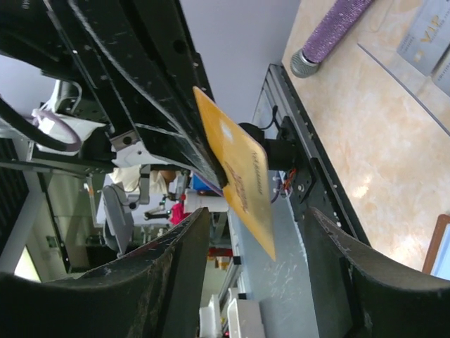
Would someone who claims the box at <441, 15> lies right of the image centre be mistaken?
No

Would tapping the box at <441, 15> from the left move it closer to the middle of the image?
No

